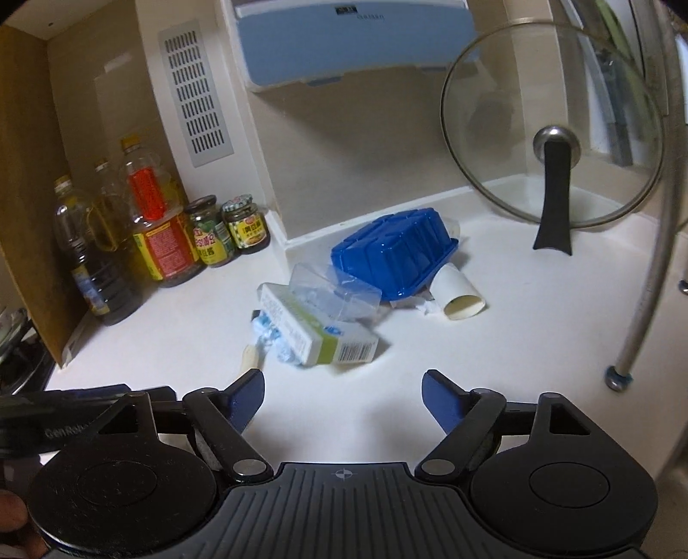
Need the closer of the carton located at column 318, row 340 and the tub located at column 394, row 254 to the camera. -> It's the carton.
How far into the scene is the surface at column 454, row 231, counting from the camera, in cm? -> Approximately 46.6 cm.
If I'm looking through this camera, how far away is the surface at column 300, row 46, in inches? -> Roughly 9.9 in from the viewpoint.
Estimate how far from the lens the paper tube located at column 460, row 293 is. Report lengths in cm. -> 30.6 cm from the camera.
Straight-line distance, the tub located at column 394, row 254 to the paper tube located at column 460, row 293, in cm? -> Best guess: 7.8 cm.
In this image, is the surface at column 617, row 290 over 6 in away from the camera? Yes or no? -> Yes.
